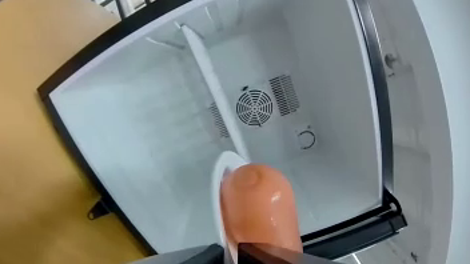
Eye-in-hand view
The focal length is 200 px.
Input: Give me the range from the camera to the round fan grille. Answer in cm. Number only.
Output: 43.2
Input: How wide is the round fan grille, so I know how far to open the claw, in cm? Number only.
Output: 7.6
